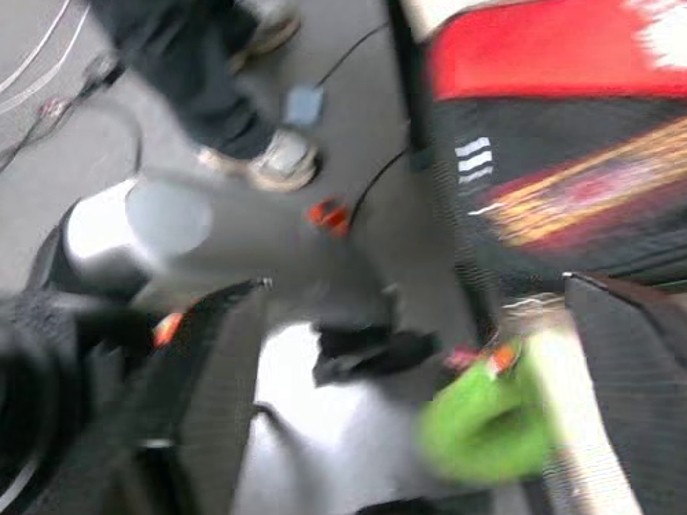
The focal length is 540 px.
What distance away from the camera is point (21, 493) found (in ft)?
0.66

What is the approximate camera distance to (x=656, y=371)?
0.07 meters

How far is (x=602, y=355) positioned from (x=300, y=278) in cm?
35.3

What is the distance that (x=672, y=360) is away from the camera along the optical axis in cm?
6.9

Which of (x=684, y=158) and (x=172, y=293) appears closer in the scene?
(x=684, y=158)

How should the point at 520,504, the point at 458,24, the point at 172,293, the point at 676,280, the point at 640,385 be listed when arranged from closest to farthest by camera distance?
the point at 640,385
the point at 676,280
the point at 458,24
the point at 172,293
the point at 520,504

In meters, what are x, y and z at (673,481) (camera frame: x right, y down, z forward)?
(0.043, 0.029, 0.069)

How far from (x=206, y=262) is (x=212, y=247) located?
0.035 feet

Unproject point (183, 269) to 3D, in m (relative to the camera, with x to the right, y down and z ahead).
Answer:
(-0.097, 0.007, 0.330)

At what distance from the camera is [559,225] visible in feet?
0.53

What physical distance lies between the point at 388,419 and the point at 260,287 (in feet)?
2.81

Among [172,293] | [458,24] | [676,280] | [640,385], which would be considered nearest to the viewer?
[640,385]

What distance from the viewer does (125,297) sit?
1.064 feet

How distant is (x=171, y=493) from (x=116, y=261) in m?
0.28

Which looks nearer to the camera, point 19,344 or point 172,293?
point 19,344

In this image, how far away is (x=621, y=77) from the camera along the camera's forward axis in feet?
0.58

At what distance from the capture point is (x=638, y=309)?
0.08 meters

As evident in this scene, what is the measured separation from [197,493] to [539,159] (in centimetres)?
14.7

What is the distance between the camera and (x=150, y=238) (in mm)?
320

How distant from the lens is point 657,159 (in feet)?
0.53

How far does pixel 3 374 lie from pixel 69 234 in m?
0.14

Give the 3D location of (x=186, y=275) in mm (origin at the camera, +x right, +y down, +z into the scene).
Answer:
(-96, 11, 333)

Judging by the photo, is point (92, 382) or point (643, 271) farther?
point (92, 382)
